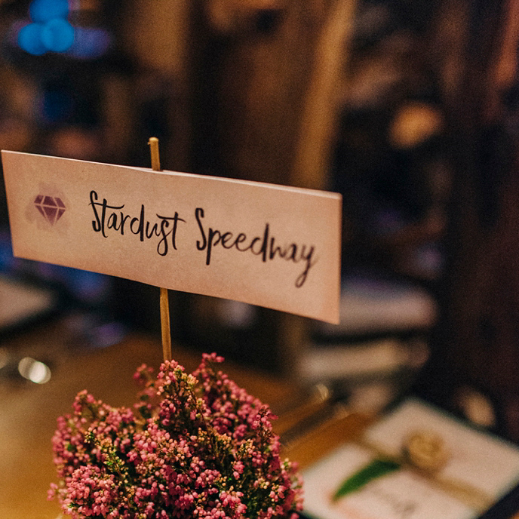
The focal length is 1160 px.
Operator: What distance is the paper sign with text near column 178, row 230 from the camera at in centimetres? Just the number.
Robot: 59.5
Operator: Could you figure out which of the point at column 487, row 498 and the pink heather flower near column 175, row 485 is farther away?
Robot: point at column 487, row 498
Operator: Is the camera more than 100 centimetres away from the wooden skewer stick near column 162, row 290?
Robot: nope
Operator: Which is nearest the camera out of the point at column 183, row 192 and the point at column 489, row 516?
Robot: point at column 183, row 192
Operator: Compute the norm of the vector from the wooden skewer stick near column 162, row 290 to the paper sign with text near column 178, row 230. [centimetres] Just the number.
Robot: 3.8
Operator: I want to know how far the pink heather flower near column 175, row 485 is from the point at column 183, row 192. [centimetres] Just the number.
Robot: 14.8
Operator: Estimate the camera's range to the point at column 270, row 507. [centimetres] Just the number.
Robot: 59.6
